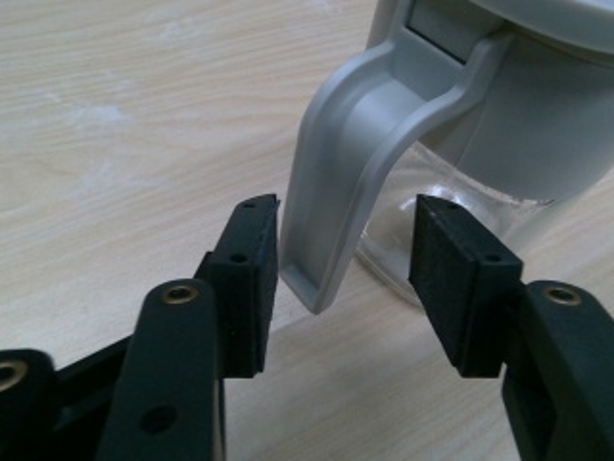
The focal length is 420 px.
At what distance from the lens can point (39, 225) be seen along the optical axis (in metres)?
0.16

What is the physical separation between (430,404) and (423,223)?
0.07 m

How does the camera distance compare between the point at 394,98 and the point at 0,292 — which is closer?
the point at 394,98

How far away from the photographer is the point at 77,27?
0.24 metres

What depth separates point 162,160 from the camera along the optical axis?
0.19 metres

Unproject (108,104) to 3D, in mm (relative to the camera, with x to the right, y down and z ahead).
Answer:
(-98, -62, 207)

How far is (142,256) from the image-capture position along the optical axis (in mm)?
160

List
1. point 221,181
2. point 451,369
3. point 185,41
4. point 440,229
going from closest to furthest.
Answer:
point 440,229 < point 451,369 < point 221,181 < point 185,41

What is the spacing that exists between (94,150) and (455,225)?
6.47 inches

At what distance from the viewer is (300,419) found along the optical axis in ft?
0.43

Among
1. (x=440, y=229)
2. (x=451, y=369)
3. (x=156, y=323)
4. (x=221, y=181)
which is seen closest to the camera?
(x=156, y=323)

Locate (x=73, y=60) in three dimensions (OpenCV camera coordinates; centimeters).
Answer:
(-12.4, -9.1, 22.4)

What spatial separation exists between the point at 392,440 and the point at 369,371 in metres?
0.02

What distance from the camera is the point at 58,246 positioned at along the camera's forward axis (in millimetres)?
159

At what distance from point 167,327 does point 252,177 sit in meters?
0.13

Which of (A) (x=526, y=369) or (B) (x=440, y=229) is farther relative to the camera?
(B) (x=440, y=229)

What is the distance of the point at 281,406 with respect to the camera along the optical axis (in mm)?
133

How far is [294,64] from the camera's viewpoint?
0.797 ft

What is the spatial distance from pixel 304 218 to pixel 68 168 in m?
0.13

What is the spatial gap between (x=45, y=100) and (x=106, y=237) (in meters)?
0.09

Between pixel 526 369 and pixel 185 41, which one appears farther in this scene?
pixel 185 41

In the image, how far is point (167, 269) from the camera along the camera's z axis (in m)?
0.16

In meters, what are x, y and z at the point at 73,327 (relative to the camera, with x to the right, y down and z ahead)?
(-0.079, 0.033, 0.142)
